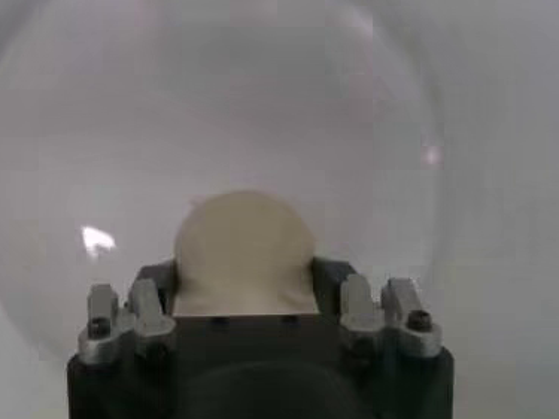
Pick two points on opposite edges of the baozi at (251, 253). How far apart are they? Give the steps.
Physical size ≈ 6.5 cm
Edge pixels: (173, 253), (313, 253)
Size in pixels = 313 - 173 = 140 px
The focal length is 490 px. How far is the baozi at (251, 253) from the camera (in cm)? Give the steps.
Depth = focal length × physical size / size in pixels = 490 × 6.5 / 140 = 22.8 cm
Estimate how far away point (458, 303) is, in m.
0.366
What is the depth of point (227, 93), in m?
0.343
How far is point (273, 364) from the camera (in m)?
0.139
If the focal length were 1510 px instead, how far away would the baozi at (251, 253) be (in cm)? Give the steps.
Depth = focal length × physical size / size in pixels = 1510 × 6.5 / 140 = 70.1 cm
